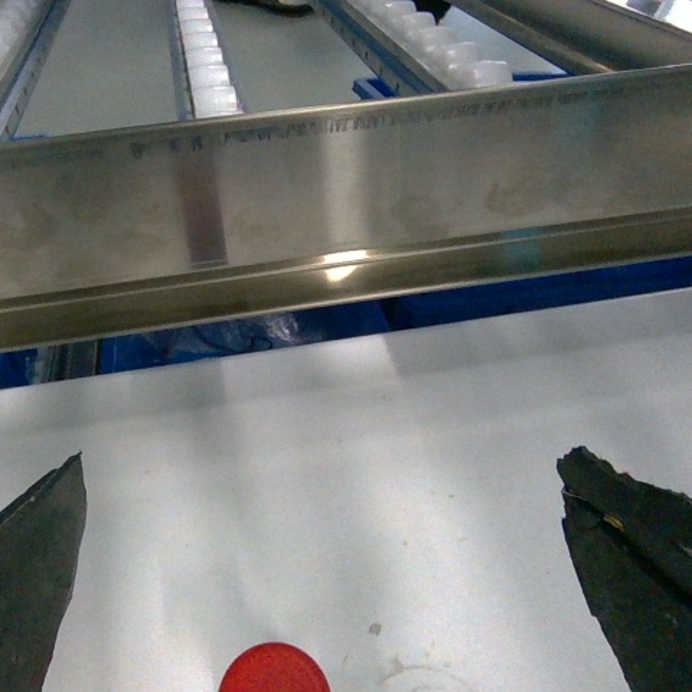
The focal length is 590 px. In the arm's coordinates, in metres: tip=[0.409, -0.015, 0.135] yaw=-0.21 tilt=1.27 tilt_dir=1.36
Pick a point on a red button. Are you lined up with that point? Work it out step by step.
Red button: at (276, 666)
Where the gripper would land if it went straight down: (309, 680)
Offset right in the image ~ -0.011 m
Offset up in the image ~ 0.005 m
Image right, in the arm's axes = (cos(yaw), sin(yaw)) = (cos(-0.21), sin(-0.21)) = (0.978, -0.208)
Image up, in the arm's axes = (-sin(yaw), cos(yaw)) = (0.208, 0.978)
Move = offset right * image right + offset up * image up = -0.011 * (0.978, -0.208) + 0.005 * (0.208, 0.978) = (-0.010, 0.007) m
New position = tip + move = (0.409, -0.015) + (-0.010, 0.007) = (0.399, -0.008) m
Length of the move = sqrt((-0.010)**2 + 0.007**2) = 0.012 m
Lined up (within 0.02 m)? 0.012 < 0.02, so yes
